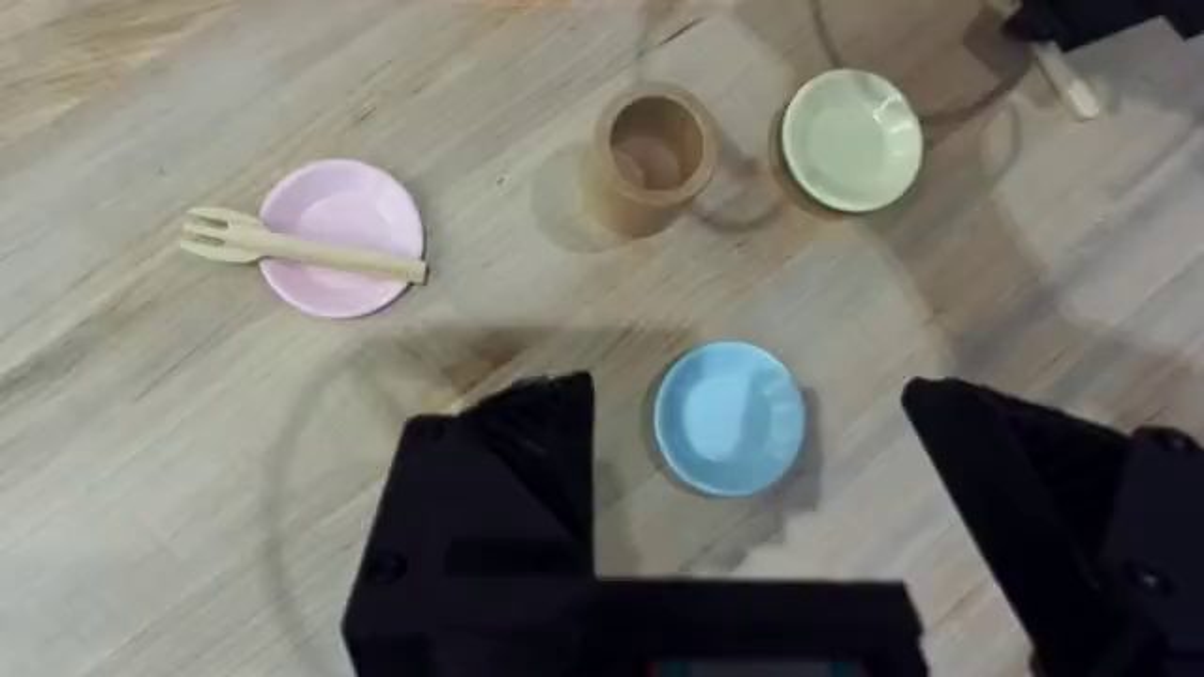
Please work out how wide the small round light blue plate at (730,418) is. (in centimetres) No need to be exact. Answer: 8 cm, roughly.
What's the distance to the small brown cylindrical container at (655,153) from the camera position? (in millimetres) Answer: 359 mm.
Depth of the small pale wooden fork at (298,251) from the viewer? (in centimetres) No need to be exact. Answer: That's 33 cm.
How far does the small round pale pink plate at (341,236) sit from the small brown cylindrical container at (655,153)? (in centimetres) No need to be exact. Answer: roughly 17 cm
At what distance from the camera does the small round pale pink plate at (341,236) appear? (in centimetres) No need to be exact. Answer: Its depth is about 34 cm.
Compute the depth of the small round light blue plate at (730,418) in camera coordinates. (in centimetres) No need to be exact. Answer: Looks like 36 cm.
